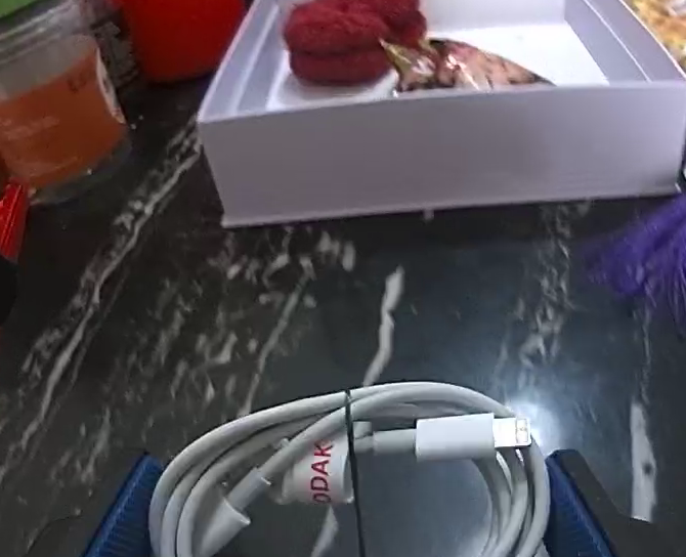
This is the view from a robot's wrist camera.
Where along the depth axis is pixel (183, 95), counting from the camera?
42.2cm

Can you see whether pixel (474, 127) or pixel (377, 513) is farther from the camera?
pixel (474, 127)

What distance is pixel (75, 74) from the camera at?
31.1cm

